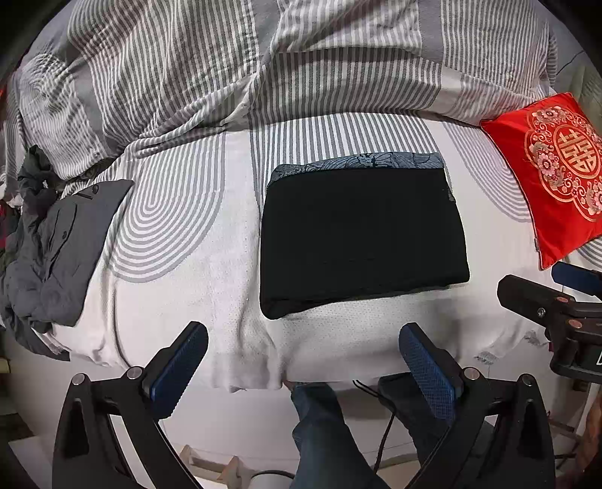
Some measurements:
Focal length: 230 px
[INFO] viewer distance to the spot at pixel (208, 406): 80.0cm.
[INFO] sensor-to-spot at pixel (491, 334) distance: 31.4cm.
[INFO] the spot at pixel (231, 388)–the spot at pixel (275, 211) distance: 32.2cm.
[INFO] the spot at pixel (231, 388) observed depth: 36.6cm.
[INFO] range the spot at pixel (368, 425) to the spot at pixel (253, 82): 111.5cm.
[INFO] the spot at pixel (253, 82) distance from lens: 34.3cm.
